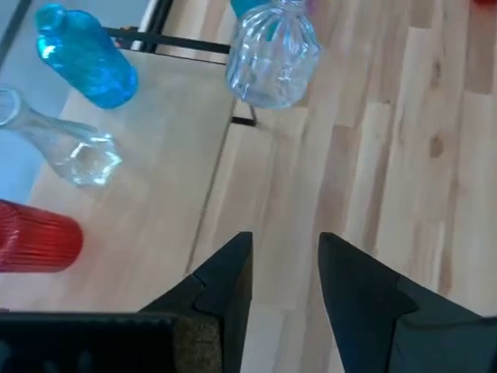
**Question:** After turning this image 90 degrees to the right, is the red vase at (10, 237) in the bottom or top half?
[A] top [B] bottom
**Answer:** A

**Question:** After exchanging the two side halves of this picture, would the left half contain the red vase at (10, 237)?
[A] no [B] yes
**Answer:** A

